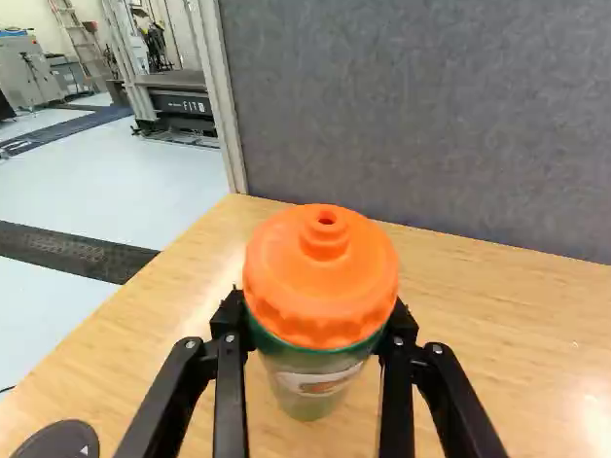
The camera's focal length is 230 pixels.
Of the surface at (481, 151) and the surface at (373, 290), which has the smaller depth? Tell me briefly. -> Closer: the surface at (373, 290)
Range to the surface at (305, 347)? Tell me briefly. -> Roughly 3.4 inches.
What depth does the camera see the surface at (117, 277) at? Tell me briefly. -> Roughly 49.8 inches.
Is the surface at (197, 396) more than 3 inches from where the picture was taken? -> Yes.
